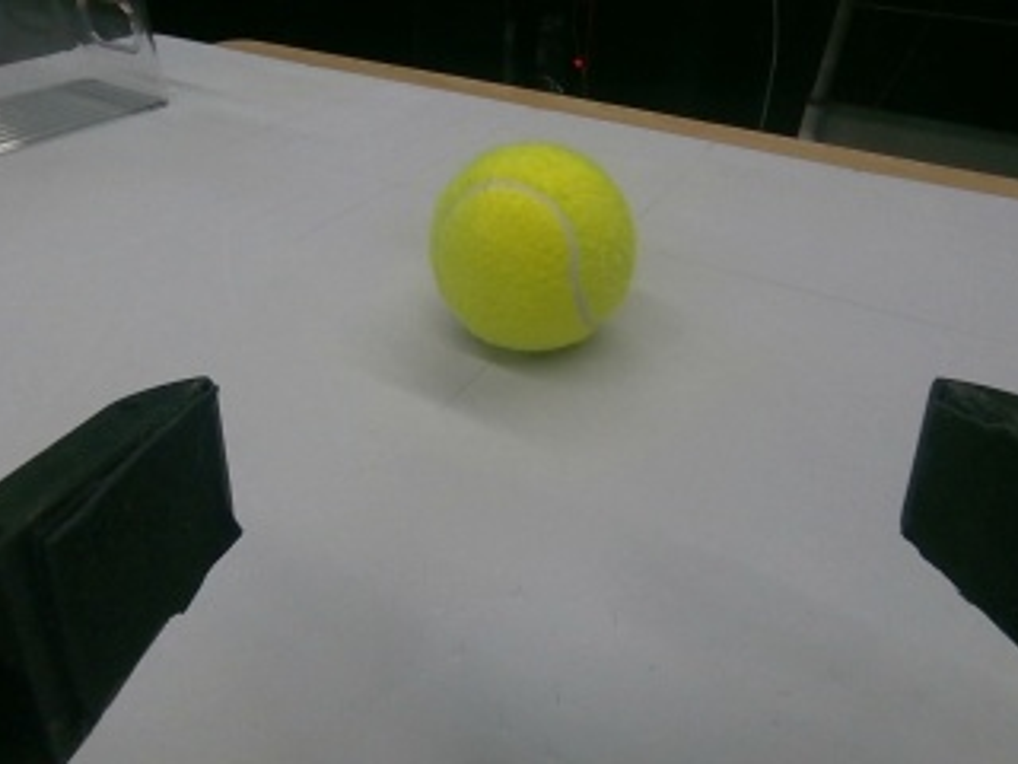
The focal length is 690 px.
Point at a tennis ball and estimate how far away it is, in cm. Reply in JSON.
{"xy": [536, 230], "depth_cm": 19.6}
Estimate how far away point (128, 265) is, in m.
0.28
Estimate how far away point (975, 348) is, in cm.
24.7
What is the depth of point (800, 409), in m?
0.22
